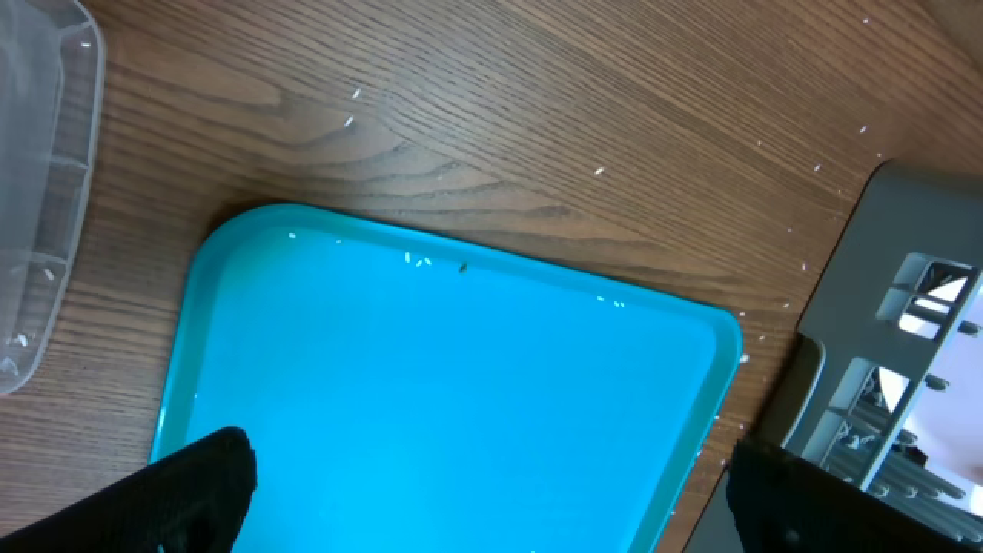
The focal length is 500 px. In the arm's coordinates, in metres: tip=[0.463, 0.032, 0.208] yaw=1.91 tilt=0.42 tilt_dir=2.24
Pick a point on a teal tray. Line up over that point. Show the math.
Teal tray: pixel (472, 390)
Where the gripper would land: (347, 230)
Error right in the image ≈ 0.074 m
Error up in the image ≈ -0.120 m
Image right, in the arm's axes = (cos(yaw), sin(yaw)) = (cos(1.91), sin(1.91)) = (-0.333, 0.943)
Image up, in the arm's axes = (-sin(yaw), cos(yaw)) = (-0.943, -0.333)
Move = error right × image right + error up × image up = 0.074 × (-0.333, 0.943) + (-0.120) × (-0.943, -0.333) = (0.089, 0.110) m
Goal = tip + move = (0.463, 0.032) + (0.089, 0.110) = (0.552, 0.142) m
Length of the move = √(0.089² + 0.110²) = 0.141 m
Lined up to begin with (within 0.02 m)? 0.141 ≥ 0.02, so no
